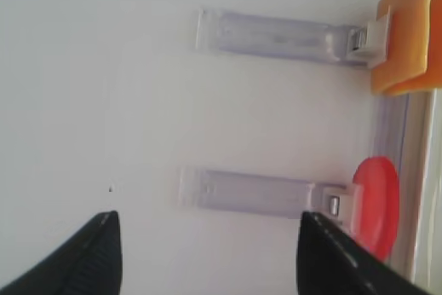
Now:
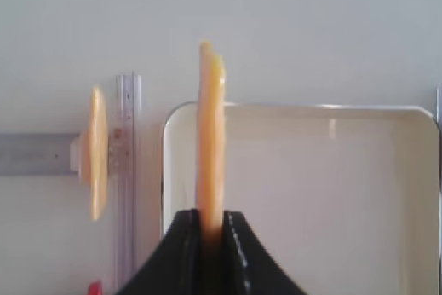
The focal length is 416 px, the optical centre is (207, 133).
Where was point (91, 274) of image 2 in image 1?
[350, 157]
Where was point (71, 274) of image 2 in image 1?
[332, 154]
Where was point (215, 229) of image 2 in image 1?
moved
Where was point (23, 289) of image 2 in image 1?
[290, 159]
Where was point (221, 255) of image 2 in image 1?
on the gripper
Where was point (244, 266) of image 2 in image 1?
on the gripper
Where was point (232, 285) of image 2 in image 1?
on the gripper
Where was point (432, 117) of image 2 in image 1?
out of view
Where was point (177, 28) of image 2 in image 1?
out of view
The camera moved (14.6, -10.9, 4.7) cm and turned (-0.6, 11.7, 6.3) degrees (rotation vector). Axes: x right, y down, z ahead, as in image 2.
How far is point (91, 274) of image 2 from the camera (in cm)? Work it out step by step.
Match in image 1: (350, 157)
Lens distortion: small
Corrected for the turn = (350, 157) rotated by (0.6, -11.7, -6.3) degrees = (262, 141)
Parallax in x = 262 - 91 = 171 px
Pixels from centre = 262 - 207 = 55 px
Depth = (focal length * move right - pixels from centre * move ahead) / parallax = (416 * 14.6 - 55 * 4.7) / 171 = (6073.6 - 258.5) / 171 = 5815.1 / 171 = 34.0 cm
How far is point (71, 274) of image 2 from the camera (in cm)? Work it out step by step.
Match in image 1: (332, 154)
Lens distortion: small
Corrected for the turn = (332, 154) rotated by (0.6, -11.7, -6.3) degrees = (245, 140)
Parallax in x = 245 - 71 = 174 px
Pixels from centre = 245 - 207 = 38 px
Depth = (focal length * move right - pixels from centre * move ahead) / parallax = (416 * 14.6 - 38 * 4.7) / 174 = (6073.6 - 178.6) / 174 = 5895 / 174 = 33.9 cm
